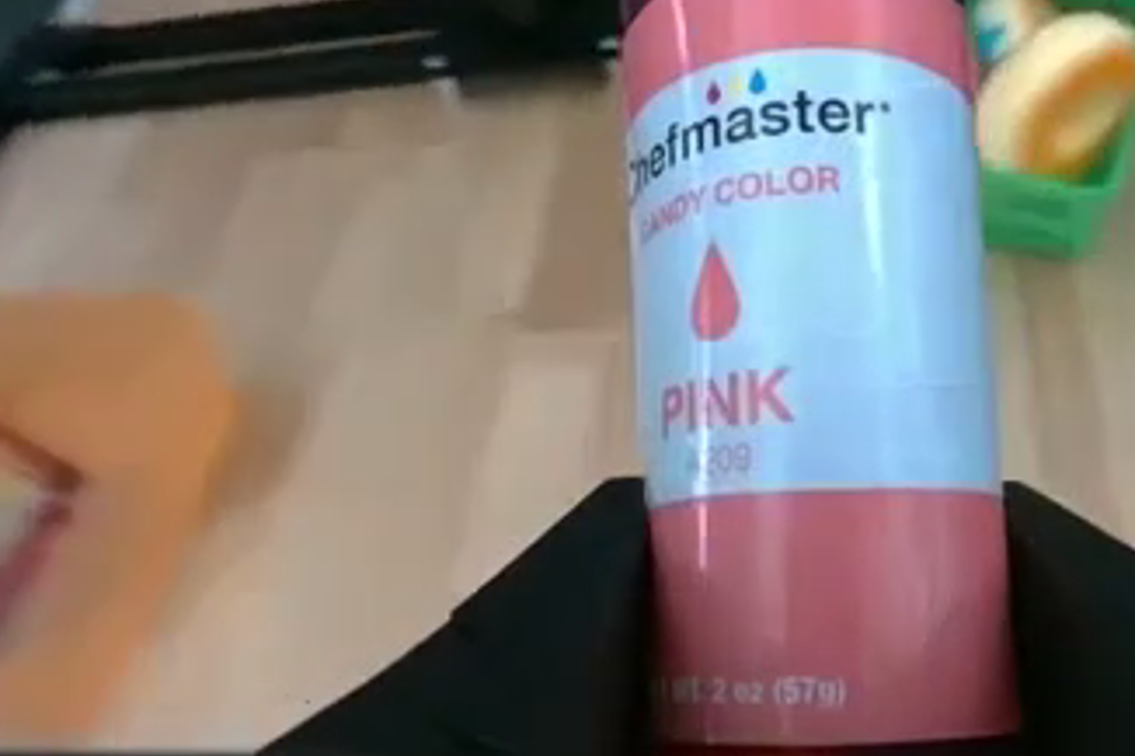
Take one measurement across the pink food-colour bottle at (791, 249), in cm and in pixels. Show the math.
Actual size ≈ 3.1 cm
Edges: (631, 255), (982, 243)
Size in pixels = sqrt((982 - 631)^2 + (255 - 243)^2) = 351 px
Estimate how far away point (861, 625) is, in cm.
8.3
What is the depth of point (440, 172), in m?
0.639
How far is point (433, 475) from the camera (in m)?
0.503
